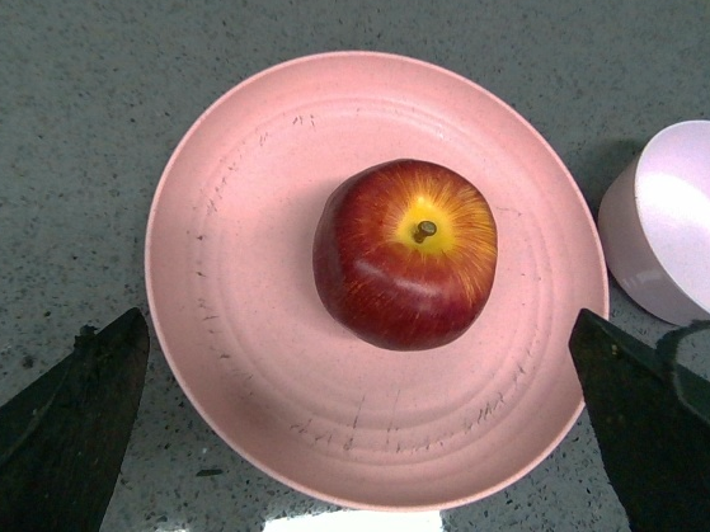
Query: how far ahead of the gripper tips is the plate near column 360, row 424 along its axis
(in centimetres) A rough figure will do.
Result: around 8 centimetres
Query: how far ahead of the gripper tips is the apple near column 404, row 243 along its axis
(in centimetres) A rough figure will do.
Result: around 8 centimetres
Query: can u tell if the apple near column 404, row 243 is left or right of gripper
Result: right
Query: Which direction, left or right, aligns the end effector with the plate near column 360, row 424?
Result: right
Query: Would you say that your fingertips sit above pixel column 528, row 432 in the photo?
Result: yes
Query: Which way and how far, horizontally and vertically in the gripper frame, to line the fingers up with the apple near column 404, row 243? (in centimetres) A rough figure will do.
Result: right: 3 centimetres / down: 3 centimetres
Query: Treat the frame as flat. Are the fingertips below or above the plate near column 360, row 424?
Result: above
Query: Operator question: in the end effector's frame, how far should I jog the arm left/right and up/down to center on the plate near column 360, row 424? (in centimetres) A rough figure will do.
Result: right: 1 centimetre / down: 12 centimetres
